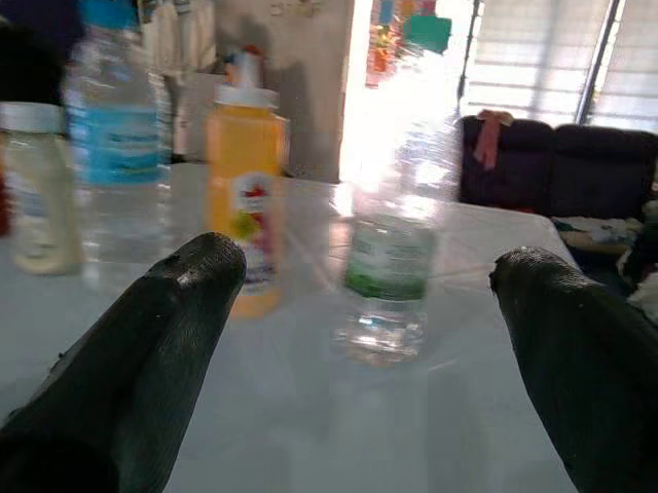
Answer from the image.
Could you estimate how far the orange bottle is from the camera? approx. 28.2 centimetres
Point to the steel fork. not in the image
At which pixel can you see the green-labelled bottle, and how far away, in cm? <388, 268>, 24.3 centimetres
In three-dimensional space, how far apart are the spot at pixel <392, 262> and the spot at pixel <128, 65>? approx. 22.4 centimetres
How far off is the spot at pixel <189, 386> from whoever took this picture? approx. 7.3 centimetres
